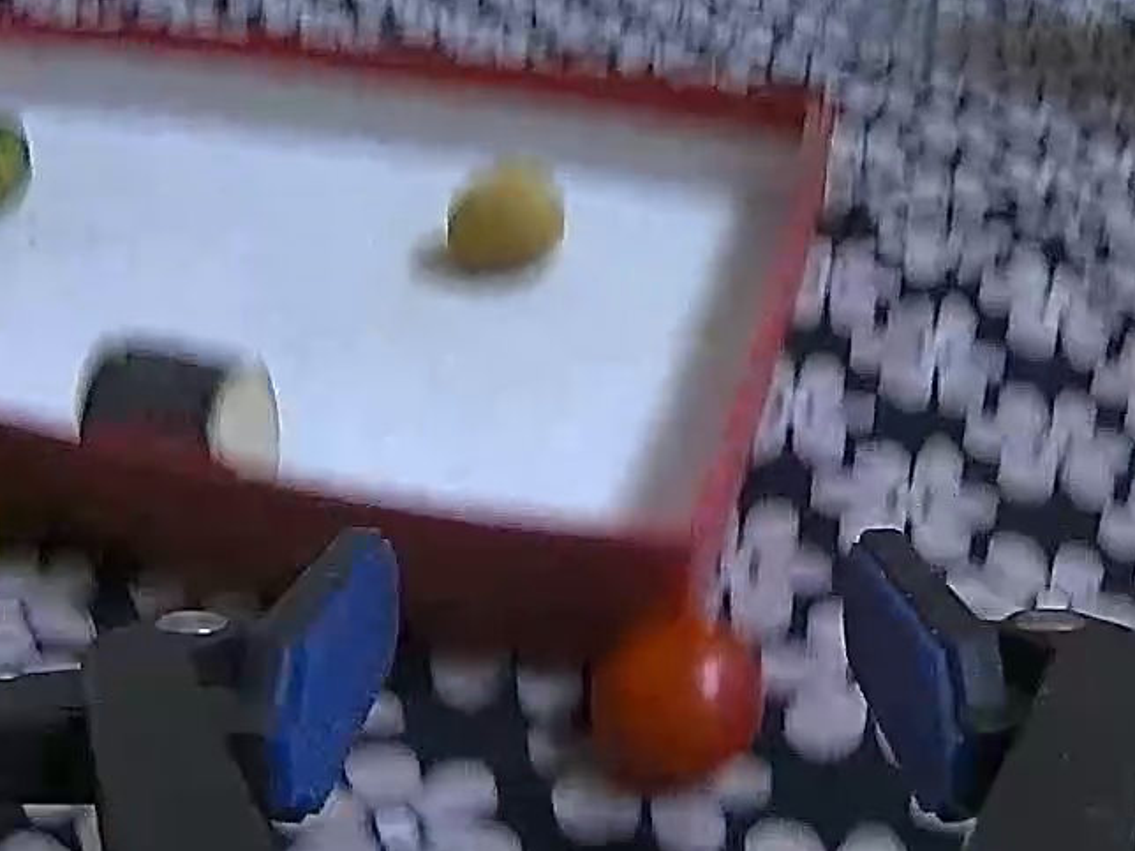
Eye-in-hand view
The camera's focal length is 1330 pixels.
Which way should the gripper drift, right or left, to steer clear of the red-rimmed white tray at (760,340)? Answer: Left.
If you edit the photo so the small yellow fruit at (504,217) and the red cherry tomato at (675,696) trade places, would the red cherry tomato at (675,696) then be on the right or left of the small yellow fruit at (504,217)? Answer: Left.
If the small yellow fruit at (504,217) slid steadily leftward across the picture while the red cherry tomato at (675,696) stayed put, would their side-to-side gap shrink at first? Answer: No.
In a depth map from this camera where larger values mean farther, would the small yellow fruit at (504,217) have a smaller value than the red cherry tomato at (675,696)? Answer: No.
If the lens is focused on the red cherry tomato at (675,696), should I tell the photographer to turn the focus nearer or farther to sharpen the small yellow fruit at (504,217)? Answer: Farther.
